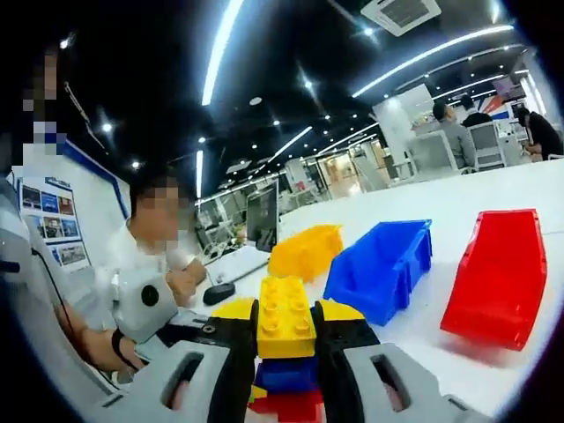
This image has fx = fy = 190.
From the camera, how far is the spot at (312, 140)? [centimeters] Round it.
506 cm
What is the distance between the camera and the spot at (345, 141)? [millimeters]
4939 mm
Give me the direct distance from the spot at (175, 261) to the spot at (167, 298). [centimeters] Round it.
51 cm
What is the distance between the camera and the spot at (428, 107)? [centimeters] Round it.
237 cm
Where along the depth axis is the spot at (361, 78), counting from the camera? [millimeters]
2837 mm
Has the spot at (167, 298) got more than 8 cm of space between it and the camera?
Yes
